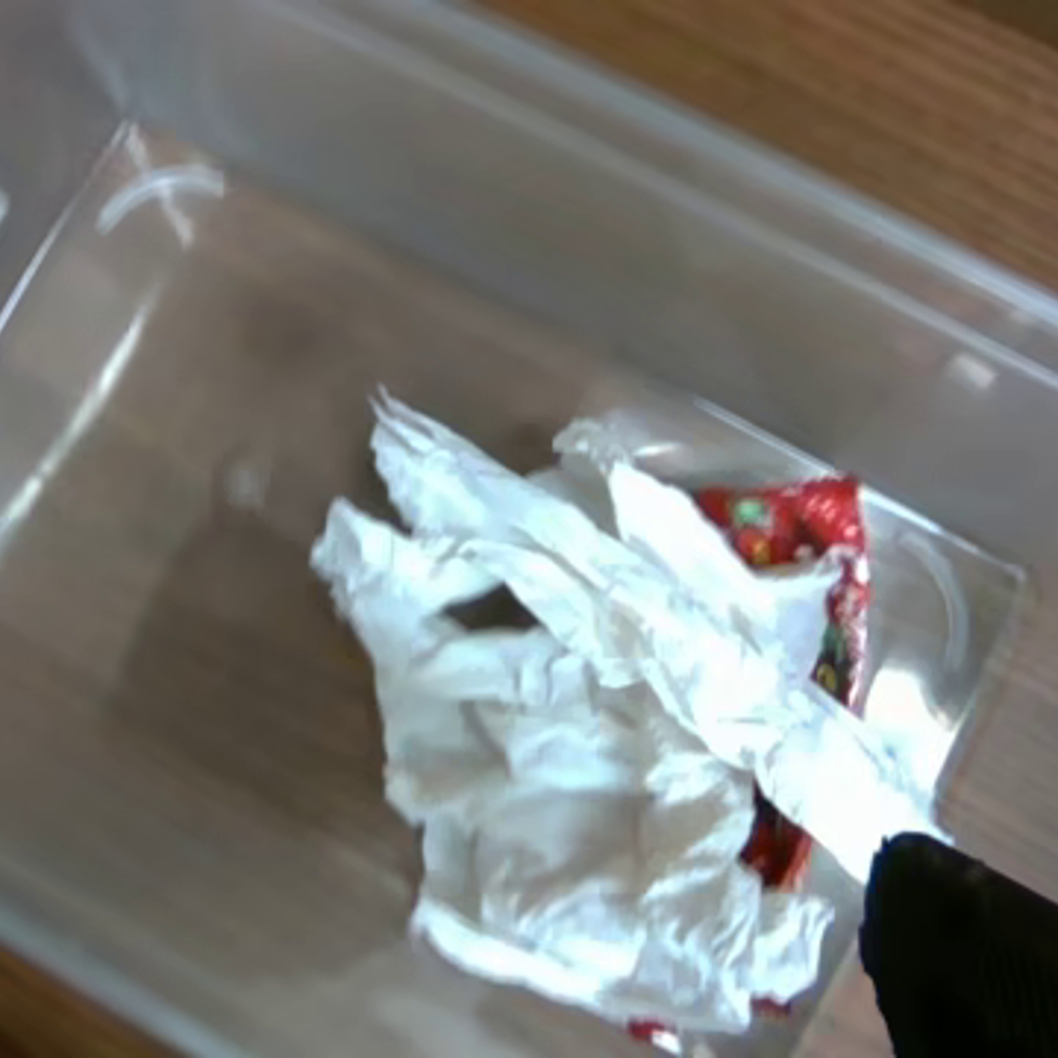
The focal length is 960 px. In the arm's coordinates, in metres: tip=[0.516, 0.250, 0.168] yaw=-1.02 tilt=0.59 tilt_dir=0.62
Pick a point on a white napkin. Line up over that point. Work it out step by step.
White napkin: at (592, 730)
Spot straight below the gripper: (433, 745)
Error right in the image: about 0.036 m
Error up in the image: about 0.005 m
Image right, in the arm's axes = (cos(yaw), sin(yaw)) = (cos(-1.02), sin(-1.02)) = (0.523, -0.852)
Image up, in the arm's axes = (-sin(yaw), cos(yaw)) = (0.852, 0.523)
Move = error right * image right + error up * image up = 0.036 * (0.523, -0.852) + 0.005 * (0.852, 0.523) = (0.023, -0.028) m
Goal = tip + move = (0.516, 0.250) + (0.023, -0.028) = (0.539, 0.222) m
Length of the move = sqrt(0.023^2 + (-0.028)^2) = 0.036 m
Lined up to begin with (within 0.02 m)? 0.036 >= 0.02, so no
